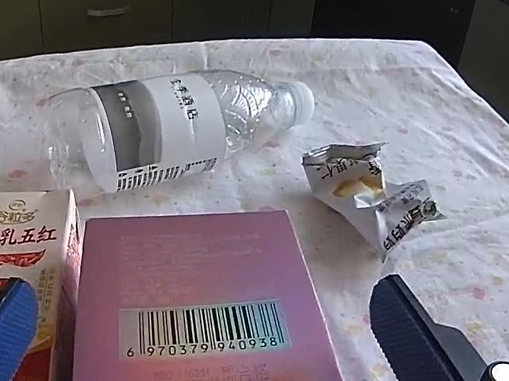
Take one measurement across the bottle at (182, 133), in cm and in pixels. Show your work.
True size ≈ 5.6 cm
Endpoints: (172, 76), (189, 174)
Apparent size = √((189 − 172)² + (174 − 76)²) = 99 px
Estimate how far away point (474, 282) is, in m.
0.20
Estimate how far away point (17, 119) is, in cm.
30.2
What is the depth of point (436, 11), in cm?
89.2
